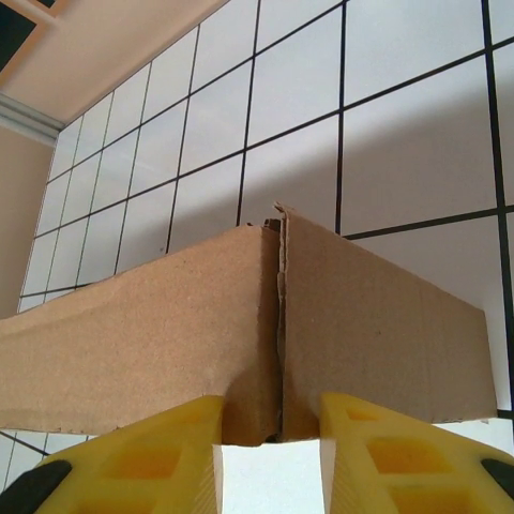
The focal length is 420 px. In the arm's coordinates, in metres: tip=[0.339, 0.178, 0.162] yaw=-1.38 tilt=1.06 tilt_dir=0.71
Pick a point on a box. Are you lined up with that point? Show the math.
Box: pixel (269, 316)
Spot straight below the gripper: (274, 417)
Error right in the picture ≈ 0.005 m
Error up in the picture ≈ 0.021 m
Picture right, in the arm's axes = (cos(yaw), sin(yaw)) = (cos(-1.38), sin(-1.38)) = (0.190, -0.982)
Picture up, in the arm's axes = (-sin(yaw), cos(yaw)) = (0.982, 0.190)
Move = error right × picture right + error up × picture up = 0.005 × (0.190, -0.982) + 0.021 × (0.982, 0.190) = (0.022, -0.001) m
New position = tip + move = (0.339, 0.178) + (0.022, -0.001) = (0.361, 0.177) m
Distance to move = √(0.022² + (-0.001)²) = 0.022 m
Lined up (within 0.02 m)? 0.022 ≥ 0.02, so no
